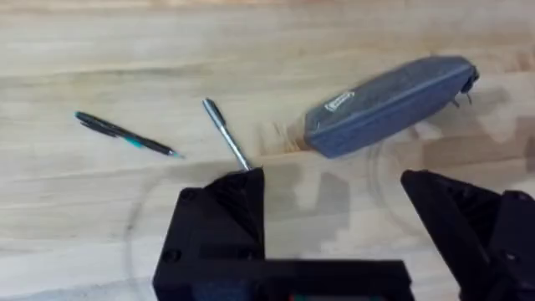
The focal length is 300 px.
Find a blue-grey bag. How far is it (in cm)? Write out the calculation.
Pixel: (388, 104)
Endpoints: (306, 142), (471, 64)
Span in the image = √((471 - 306)² + (142 - 64)²) = 183 px
Real span ≈ 21.9 cm
Depth = focal length · real span / span in the image = 300 · 21.9 / 183 = 35.9 cm
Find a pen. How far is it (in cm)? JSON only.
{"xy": [221, 123], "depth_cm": 41.2}
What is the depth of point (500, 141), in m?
0.463
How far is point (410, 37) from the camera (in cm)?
46.8
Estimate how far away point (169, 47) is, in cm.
42.5
